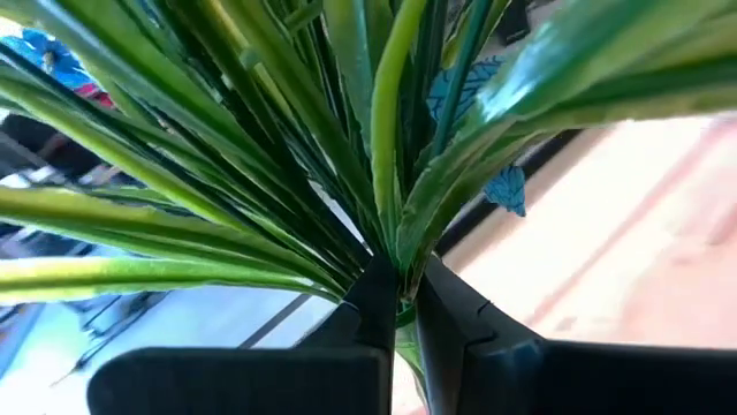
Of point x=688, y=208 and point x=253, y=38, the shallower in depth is point x=253, y=38.
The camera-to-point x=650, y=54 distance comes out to 0.066 m.
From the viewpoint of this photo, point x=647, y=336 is 0.181 m away.
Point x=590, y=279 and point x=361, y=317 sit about 0.197 m from each other.
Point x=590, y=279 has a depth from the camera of 0.216 m.
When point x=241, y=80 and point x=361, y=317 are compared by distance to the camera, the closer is point x=361, y=317.
